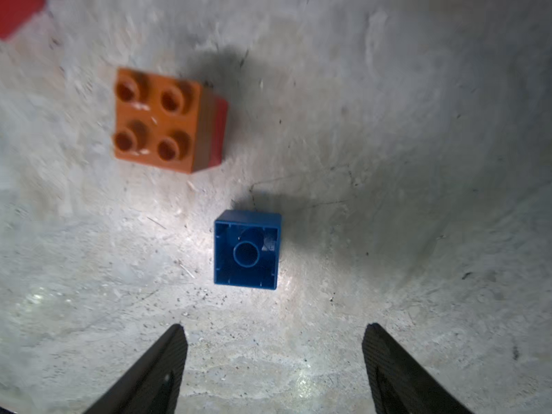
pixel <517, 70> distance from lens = 11 cm
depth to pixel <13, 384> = 17 cm
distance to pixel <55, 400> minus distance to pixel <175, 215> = 4 cm
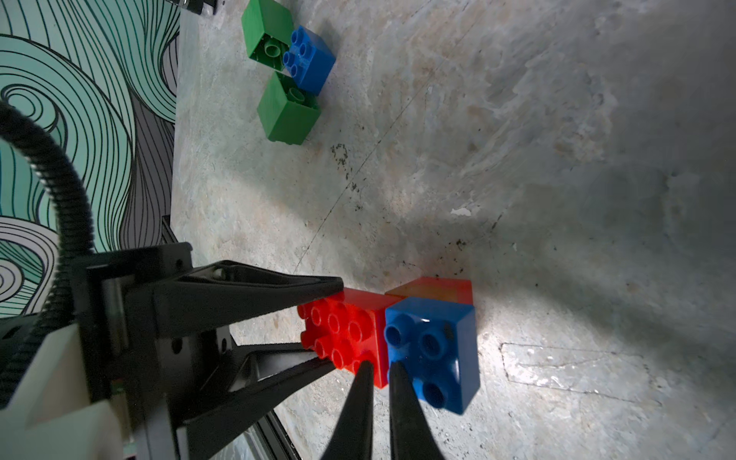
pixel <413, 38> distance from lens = 16 cm
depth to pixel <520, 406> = 13 cm
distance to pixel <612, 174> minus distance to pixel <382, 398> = -8 cm
